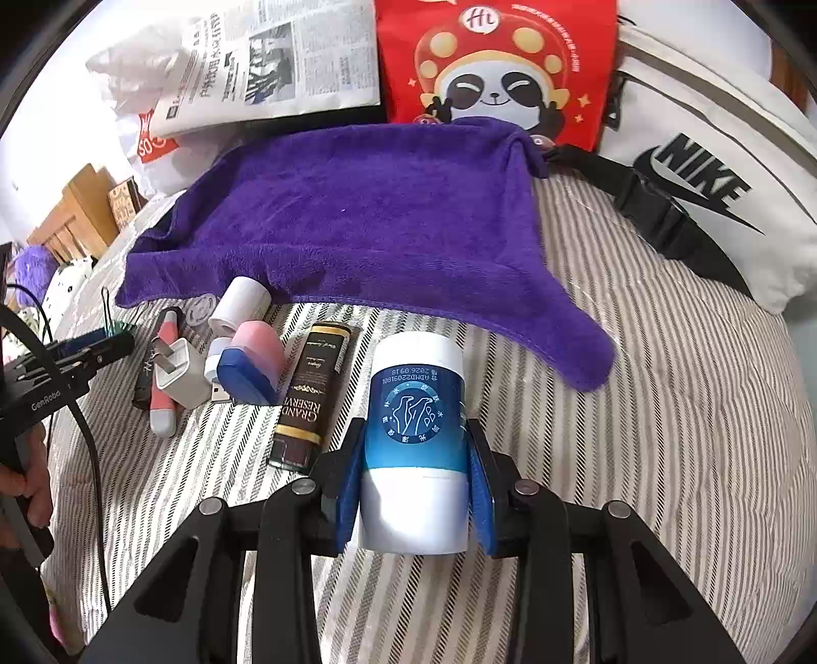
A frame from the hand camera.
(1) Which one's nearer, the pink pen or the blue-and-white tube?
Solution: the blue-and-white tube
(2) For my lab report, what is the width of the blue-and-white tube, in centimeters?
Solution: 3 cm
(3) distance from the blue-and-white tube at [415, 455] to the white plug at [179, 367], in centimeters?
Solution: 13 cm
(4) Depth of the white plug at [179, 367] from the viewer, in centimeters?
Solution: 13 cm
